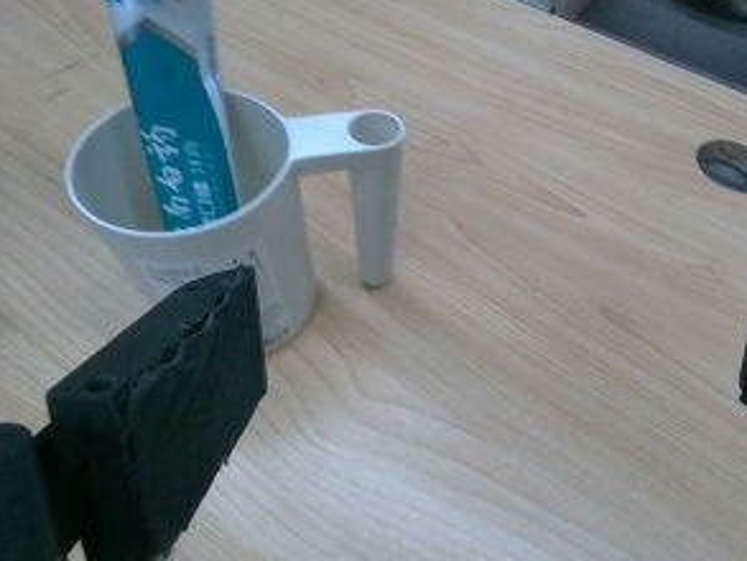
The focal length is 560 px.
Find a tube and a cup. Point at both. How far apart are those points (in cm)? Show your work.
Tube: at (174, 90), depth ~ 18.6 cm
Cup: at (284, 271), depth ~ 22.3 cm
Difference in the image plane ~ 6.7 cm
Depth difference = 22.3 - 18.6 = 3.7 cm
Straight-line distance = sqrt(difference in the image plane**2 + depth difference**2) = sqrt(6.7**2 + 3.7**2) = 7.7 cm
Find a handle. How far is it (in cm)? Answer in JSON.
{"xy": [370, 192], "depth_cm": 22.0}
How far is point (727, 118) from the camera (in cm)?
39.7
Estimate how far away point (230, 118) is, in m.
0.23
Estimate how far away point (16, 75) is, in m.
0.36
